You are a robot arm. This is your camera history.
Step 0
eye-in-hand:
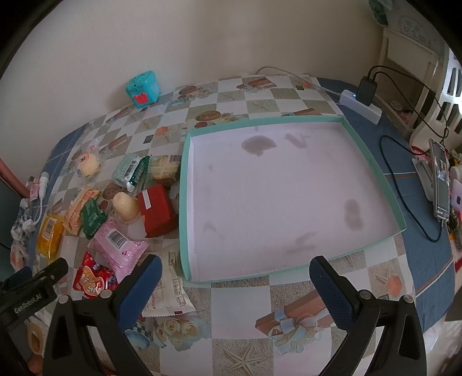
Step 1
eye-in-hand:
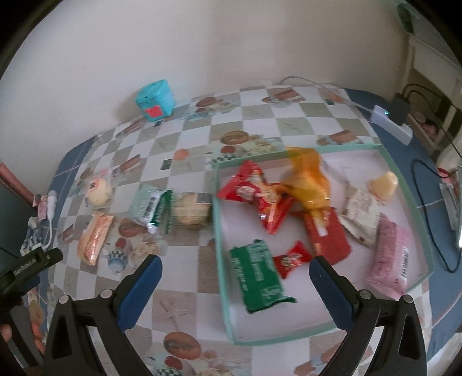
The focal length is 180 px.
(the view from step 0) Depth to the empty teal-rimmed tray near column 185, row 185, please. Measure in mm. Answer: 228
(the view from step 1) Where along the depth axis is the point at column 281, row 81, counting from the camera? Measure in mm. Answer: 383
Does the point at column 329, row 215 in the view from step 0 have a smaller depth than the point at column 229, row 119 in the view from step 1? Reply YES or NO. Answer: YES
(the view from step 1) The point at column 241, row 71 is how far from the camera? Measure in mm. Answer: 364
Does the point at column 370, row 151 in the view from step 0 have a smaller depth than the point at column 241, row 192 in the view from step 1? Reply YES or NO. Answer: NO
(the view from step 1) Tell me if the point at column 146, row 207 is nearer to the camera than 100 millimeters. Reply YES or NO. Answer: NO
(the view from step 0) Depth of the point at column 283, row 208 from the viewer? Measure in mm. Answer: 223
